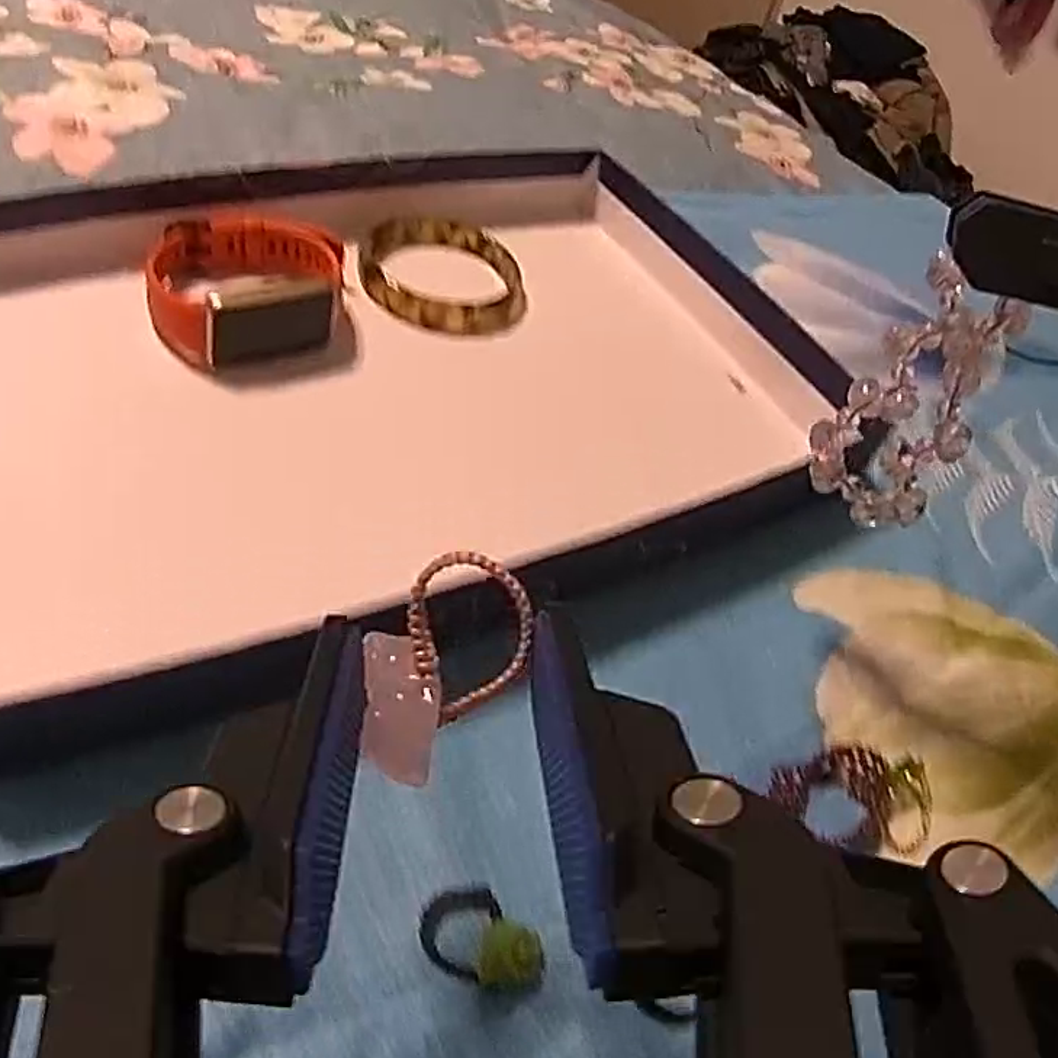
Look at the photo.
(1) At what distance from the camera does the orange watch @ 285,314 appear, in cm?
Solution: 27.4
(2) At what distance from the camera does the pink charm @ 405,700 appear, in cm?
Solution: 12.8
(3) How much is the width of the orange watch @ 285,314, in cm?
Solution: 6.1
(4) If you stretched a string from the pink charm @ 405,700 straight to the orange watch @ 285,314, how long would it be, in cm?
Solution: 16.9
